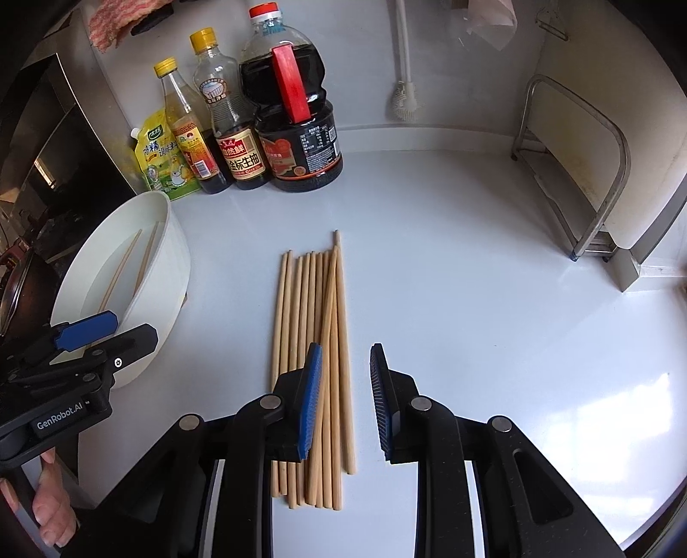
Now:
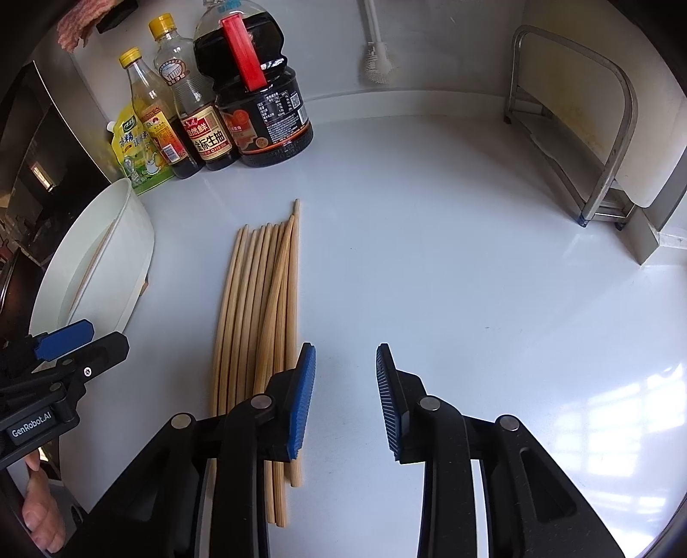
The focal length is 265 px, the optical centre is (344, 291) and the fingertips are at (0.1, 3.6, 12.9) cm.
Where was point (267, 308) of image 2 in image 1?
[321, 332]
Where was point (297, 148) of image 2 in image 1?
[329, 178]
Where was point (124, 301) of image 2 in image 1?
[168, 313]
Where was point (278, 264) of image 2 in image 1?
[327, 292]
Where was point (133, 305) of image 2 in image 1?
[175, 317]
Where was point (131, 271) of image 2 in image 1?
[173, 284]
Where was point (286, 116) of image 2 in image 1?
[324, 148]
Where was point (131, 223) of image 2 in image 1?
[173, 239]
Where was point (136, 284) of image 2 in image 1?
[178, 297]
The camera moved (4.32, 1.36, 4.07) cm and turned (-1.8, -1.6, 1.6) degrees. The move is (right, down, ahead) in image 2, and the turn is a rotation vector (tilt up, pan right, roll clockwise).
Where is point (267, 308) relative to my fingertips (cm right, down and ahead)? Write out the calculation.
Same point in image 1: (321, 332)
Lens distortion: small
With the camera's turn undone = (321, 332) rotated by (1.8, 1.6, -1.6) degrees = (330, 324)
Parallax in x = 330 - 267 = 63 px
Pixels from centre = 330 - 344 = -14 px
Depth = (focal length * move right - pixels from centre * move ahead) / parallax = (265 * 4.32 - (-14) * 4.07) / 63 = (1144.8 - (-56.98)) / 63 = 1201.78 / 63 = 19.1 cm
Right of the camera ~ -5.8 cm
Down from the camera ~ 1.2 cm
Offset = (right, down, depth) - fingertips = (-5.8, 1.2, 19.1) - (0.1, 3.6, 12.9) = (-5.9, -2.4, 6.2) cm
Between the fingers? no
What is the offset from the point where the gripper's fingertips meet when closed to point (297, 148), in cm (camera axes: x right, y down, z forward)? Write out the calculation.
Same point in image 1: (329, 178)
Lens distortion: too large to triangulate
Estimated depth ~ 28.6 cm
Right of the camera ~ -5.8 cm
Down from the camera ~ -17.5 cm
Offset = (right, down, depth) - fingertips = (-5.8, -17.5, 28.6) - (0.1, 3.6, 12.9) = (-5.9, -21.1, 15.7) cm
Between the fingers? no
